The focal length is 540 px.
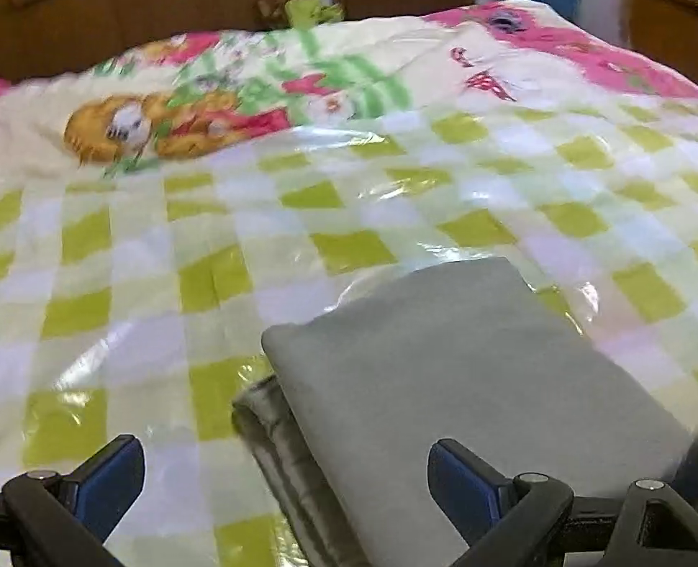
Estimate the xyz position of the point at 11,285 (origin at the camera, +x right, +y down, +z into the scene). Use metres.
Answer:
(-0.295, -0.002, 0.405)

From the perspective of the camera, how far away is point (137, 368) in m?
0.328

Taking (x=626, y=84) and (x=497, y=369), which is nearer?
(x=497, y=369)

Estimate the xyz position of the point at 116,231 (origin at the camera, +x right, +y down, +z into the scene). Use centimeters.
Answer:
(-20.8, -5.0, 45.0)

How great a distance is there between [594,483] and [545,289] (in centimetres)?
18.5

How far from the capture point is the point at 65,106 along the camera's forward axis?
0.774 m

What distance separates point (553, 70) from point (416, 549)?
853 millimetres

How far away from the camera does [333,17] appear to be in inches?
81.54

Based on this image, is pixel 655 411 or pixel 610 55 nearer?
pixel 655 411

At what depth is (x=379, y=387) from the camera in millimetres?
277

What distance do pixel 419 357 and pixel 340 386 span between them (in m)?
0.050

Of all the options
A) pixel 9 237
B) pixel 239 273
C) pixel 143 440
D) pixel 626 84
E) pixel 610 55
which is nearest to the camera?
pixel 143 440

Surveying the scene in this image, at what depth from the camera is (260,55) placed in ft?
3.215

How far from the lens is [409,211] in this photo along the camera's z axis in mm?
480

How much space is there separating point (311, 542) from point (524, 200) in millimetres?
379

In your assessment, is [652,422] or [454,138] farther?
[454,138]

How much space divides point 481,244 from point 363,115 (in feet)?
1.068

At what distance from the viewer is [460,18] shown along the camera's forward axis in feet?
3.981

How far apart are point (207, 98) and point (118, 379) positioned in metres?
0.535

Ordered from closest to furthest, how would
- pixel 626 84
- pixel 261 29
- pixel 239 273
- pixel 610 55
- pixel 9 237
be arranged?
pixel 239 273 → pixel 9 237 → pixel 626 84 → pixel 610 55 → pixel 261 29

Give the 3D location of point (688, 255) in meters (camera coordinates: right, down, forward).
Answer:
(0.315, -0.031, 0.423)

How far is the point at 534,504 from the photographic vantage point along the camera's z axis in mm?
90

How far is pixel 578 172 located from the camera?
0.549 meters
